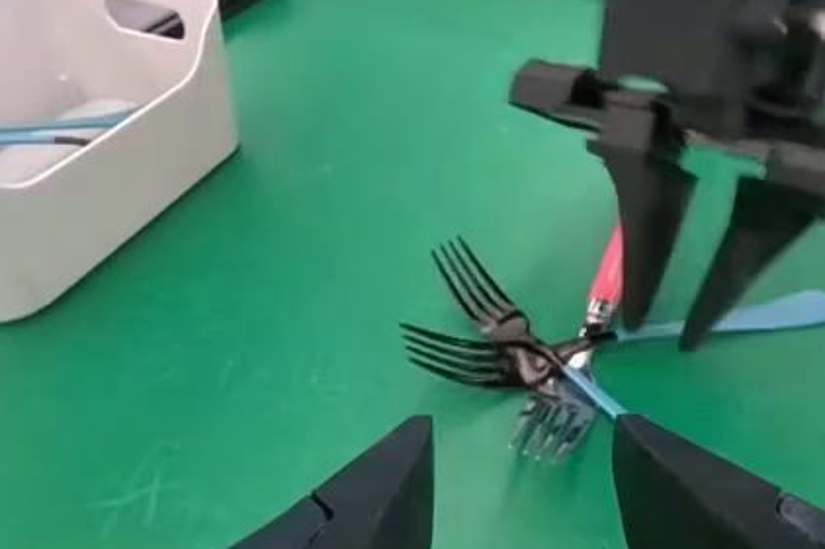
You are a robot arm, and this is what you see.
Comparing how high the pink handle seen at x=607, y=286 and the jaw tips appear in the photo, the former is higher.
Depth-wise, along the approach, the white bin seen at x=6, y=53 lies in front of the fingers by 29.9 centimetres.
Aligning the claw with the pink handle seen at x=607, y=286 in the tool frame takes 5.3 centimetres to the right and 2.3 centimetres down.
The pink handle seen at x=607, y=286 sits 19.3 centimetres from the gripper's fingertips.
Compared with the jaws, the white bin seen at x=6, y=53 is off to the left.
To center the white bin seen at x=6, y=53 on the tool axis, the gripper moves 27.8 centimetres to the left and 8.5 centimetres up.
